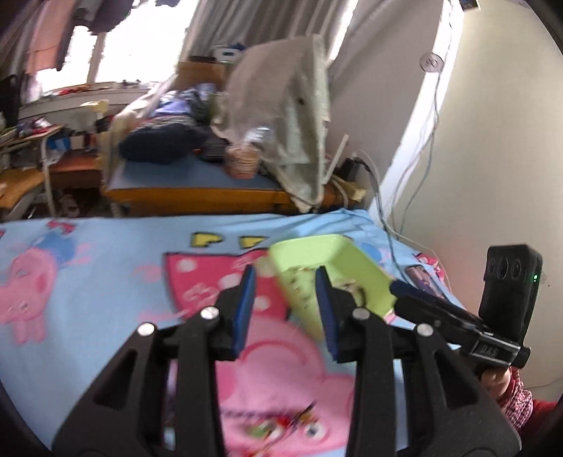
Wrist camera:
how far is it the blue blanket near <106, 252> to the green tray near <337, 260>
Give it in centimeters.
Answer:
around 39.4 cm
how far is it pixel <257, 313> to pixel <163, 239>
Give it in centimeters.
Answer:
around 19.5 cm
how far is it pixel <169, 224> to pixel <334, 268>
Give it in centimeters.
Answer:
around 30.8 cm
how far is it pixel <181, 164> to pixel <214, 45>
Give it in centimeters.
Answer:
around 129.9 cm
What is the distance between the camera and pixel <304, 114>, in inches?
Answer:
around 17.2 in
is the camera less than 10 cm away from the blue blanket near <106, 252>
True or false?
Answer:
false
